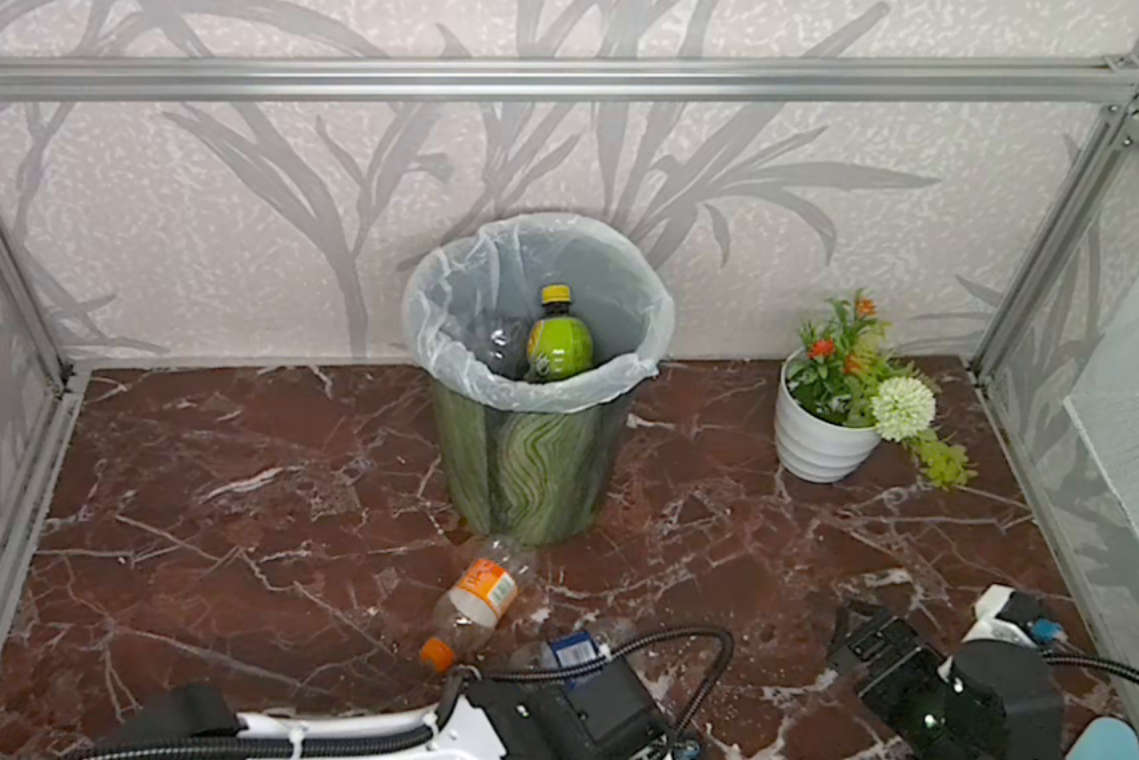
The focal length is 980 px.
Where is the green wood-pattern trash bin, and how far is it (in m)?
(526, 480), 0.962 m
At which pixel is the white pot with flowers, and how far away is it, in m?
(845, 390), 1.029 m
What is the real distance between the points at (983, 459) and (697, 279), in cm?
39.6
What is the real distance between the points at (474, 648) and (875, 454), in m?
0.497
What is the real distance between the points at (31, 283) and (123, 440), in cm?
21.4
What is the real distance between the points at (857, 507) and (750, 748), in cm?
33.0
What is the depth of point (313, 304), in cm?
120.7
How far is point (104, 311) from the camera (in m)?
1.209
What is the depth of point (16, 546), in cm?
109.3
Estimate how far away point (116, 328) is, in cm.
122.9
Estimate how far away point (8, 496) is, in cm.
116.7
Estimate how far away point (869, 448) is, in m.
1.076
